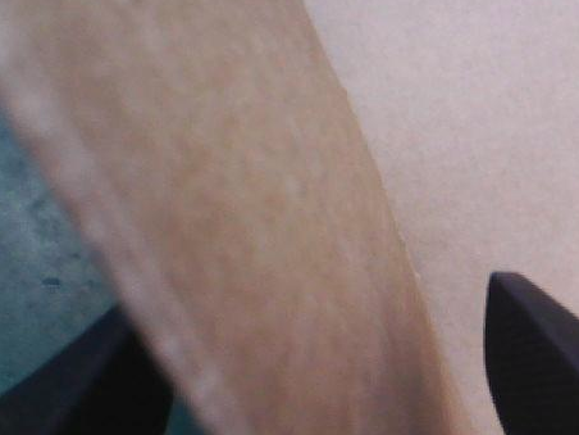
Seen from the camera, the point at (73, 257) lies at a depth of 15 centimeters.
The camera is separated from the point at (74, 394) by 8 centimeters.
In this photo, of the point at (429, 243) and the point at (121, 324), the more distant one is the point at (429, 243).
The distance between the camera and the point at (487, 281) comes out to 15 centimeters.
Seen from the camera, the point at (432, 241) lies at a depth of 15 centimeters.
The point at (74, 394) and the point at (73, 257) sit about 7 centimeters from each other.
